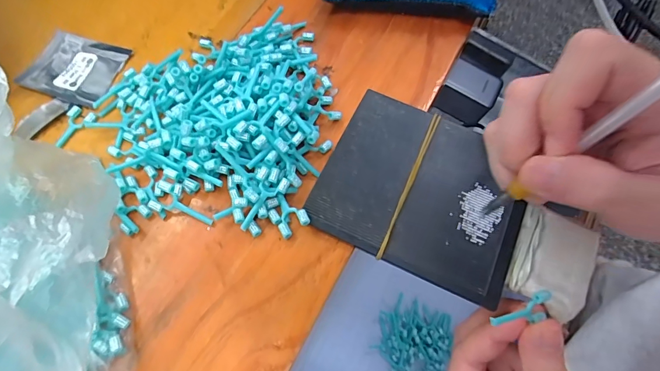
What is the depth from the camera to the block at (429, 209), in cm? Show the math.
Edge pixels: (330, 153), (515, 241)
Physical size across the line of sight: about 11.2 cm
Size in pixels = sqrt((515 - 330)^2 + (241 - 153)^2) = 205 px
Focal length: about 400 px
Depth = focal length * physical size / size in pixels = 400 * 11.2 / 205 = 21.9 cm
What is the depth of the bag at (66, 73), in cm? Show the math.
Edge pixels: (15, 82), (132, 51)
Physical size across the line of sight: about 7.9 cm
Size in pixels = sqrt((132 - 15)^2 + (82 - 51)^2) = 121 px
Depth = focal length * physical size / size in pixels = 400 * 7.9 / 121 = 26.1 cm
